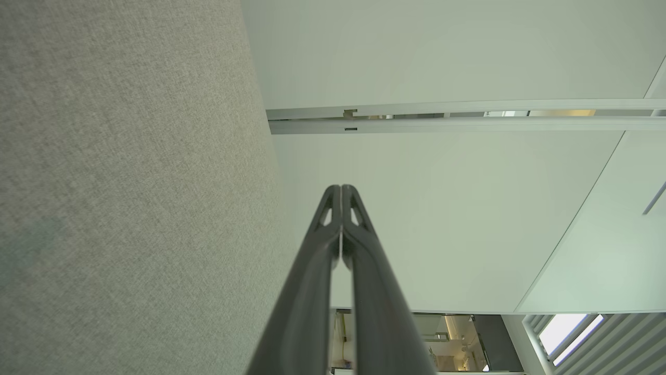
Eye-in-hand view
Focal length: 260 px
- Checking: how far is pixel column 73, row 303 from my camera right now? (in centimetres)
- About 12.0 cm
- Identify whichever of pixel column 159, row 63 and pixel column 325, row 51 lies farther from the camera.
- Pixel column 325, row 51
- I need the actual distance from pixel column 88, row 237 to pixel column 189, row 287, not the on-screen one. (in centimetres)
- About 9.5 cm
- Depth estimate for pixel column 88, row 237, please. (in centimetres)
- About 12.9 cm
- How far does the camera sit from pixel column 189, row 287? (in centimetres)
- About 20.3 cm
- In three-dimensional space, how far apart are pixel column 73, row 303 and pixel column 614, row 39? (in centimetres)
- About 97.7 cm
- Give me the range from the camera to pixel column 576, row 278. (in centimetres)
- About 104.5 cm
